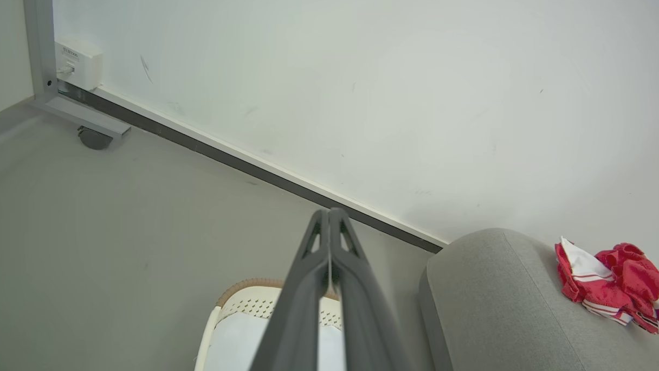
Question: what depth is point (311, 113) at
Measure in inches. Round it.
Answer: ~28 in

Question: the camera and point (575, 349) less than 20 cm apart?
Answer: nope

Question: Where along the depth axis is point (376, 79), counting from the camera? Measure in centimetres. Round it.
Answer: ~65 cm

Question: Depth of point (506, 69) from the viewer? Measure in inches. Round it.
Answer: ~25 in

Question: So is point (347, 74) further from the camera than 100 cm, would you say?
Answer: nope

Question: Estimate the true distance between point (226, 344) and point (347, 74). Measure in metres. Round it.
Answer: ~0.61 m

